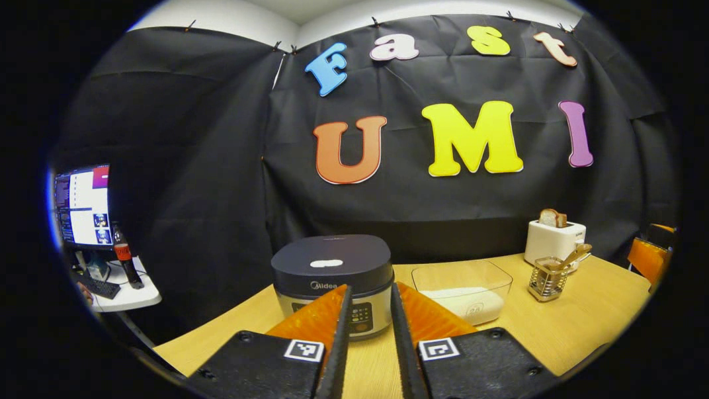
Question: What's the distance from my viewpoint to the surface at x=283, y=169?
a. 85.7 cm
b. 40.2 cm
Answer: a.

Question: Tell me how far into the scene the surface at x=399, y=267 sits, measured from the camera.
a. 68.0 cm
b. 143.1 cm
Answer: a.

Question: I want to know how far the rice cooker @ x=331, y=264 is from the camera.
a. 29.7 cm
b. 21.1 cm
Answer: a.

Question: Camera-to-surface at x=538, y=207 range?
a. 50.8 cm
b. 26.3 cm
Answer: a.

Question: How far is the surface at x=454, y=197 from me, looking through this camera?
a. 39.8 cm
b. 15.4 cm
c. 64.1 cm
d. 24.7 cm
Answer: c.

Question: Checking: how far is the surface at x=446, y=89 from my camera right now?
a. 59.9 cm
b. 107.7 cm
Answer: a.

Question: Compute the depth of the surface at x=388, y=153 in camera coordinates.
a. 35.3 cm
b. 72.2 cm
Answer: b.

